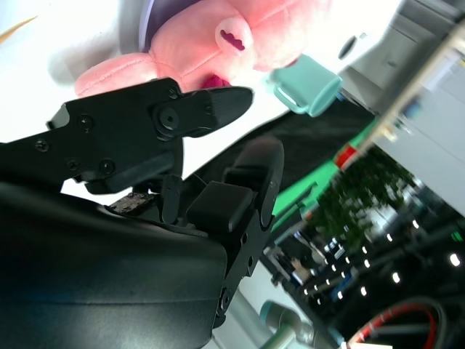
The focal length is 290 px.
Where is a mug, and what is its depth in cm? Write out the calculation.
Pixel: (307, 87)
Opposite edges: (289, 108), (318, 63)
Size in pixels = sqrt((318 - 289)**2 + (108 - 63)**2) = 54 px
True size ~ 8.7 cm
Depth = focal length * true size / size in pixels = 290 * 8.7 / 54 = 46.7 cm
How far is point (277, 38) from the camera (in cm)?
24.0
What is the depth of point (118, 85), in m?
0.230
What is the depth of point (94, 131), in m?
0.077
